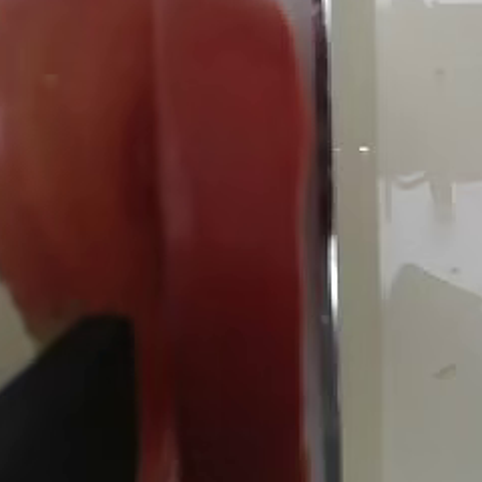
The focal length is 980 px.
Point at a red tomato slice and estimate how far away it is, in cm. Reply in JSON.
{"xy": [231, 97], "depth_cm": 10.7}
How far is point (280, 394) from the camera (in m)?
0.113
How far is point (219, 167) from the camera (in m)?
0.105
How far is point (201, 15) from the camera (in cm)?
11.0
